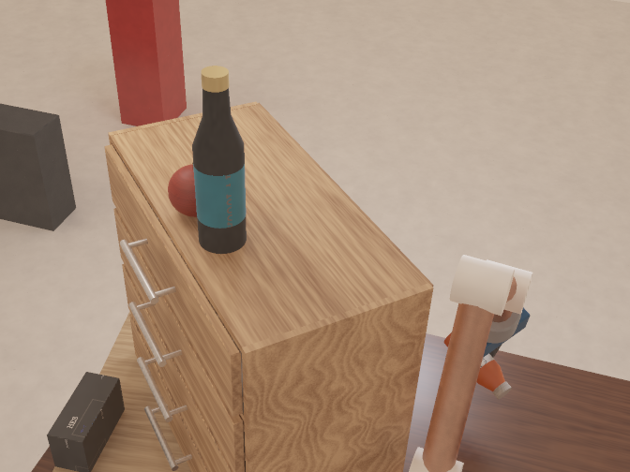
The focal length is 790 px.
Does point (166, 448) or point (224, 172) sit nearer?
point (224, 172)

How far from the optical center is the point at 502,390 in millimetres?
1296

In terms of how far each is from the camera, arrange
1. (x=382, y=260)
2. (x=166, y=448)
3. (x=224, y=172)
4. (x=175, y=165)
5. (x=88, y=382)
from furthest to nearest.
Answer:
(x=88, y=382) → (x=166, y=448) → (x=175, y=165) → (x=382, y=260) → (x=224, y=172)

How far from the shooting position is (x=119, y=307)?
8.920 feet

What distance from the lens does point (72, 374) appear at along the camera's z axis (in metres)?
2.475

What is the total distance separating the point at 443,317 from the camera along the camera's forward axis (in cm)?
273.0

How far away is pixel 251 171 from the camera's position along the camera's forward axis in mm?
1131

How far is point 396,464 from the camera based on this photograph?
1142 millimetres

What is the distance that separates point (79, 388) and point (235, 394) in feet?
1.664

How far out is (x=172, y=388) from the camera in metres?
1.225

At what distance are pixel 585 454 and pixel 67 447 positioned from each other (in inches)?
33.42

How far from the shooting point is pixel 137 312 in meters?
1.143

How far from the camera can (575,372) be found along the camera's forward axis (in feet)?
4.871

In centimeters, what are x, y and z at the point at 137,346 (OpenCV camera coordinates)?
(-31.7, 19.8, 142.3)

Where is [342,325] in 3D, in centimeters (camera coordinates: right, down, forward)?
(3.1, 10.2, 90.1)

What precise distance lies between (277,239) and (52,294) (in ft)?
6.433

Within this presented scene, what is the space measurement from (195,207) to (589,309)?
6.980 ft

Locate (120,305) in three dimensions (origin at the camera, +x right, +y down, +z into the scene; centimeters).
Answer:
(-66.6, 23.9, 272.6)

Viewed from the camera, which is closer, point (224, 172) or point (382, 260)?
point (224, 172)

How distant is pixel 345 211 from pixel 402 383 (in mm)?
239

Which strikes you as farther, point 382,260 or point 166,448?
point 166,448

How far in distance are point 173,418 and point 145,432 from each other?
92 mm

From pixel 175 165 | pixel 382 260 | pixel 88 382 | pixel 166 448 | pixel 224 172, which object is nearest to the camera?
pixel 224 172
